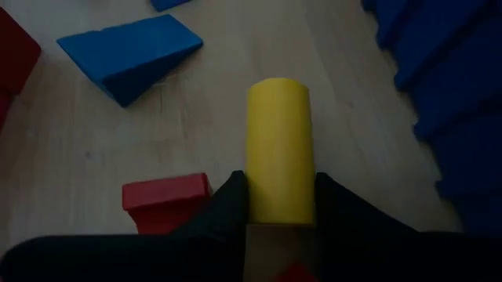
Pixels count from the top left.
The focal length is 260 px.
If objects were handed over in order from the top of the image to the bottom, which of the blue wedge or the red block at pixel [165, 196] would be handed over last? The red block
Imagine walking toward the camera from a point far beyond both objects along its line of sight. Which would you reach second, the blue wedge or the red block at pixel [165, 196]? The red block
Going to the blue wedge and then back again, does the gripper move rightward first, in the camera's view? No
Assuming x increases rightward, does the blue wedge have a smaller x-coordinate than the image's centre pixel? Yes
If the blue wedge were put where the red block at pixel [165, 196] is and the red block at pixel [165, 196] where the blue wedge is, would the red block at pixel [165, 196] be moving toward the camera? No
